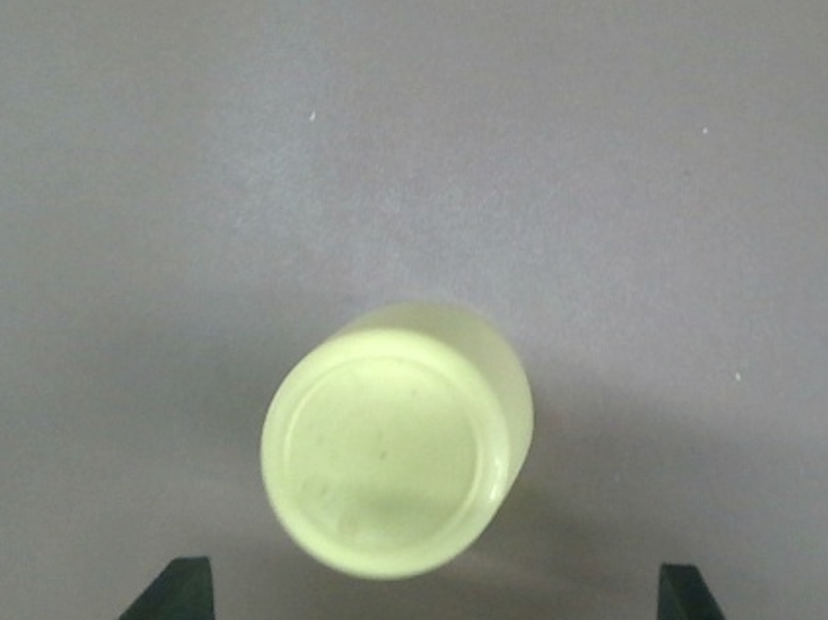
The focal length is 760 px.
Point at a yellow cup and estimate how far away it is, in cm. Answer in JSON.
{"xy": [398, 427], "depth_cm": 16.7}
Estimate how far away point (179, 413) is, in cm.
24.9
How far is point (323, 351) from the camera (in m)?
0.17
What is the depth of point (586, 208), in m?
0.25
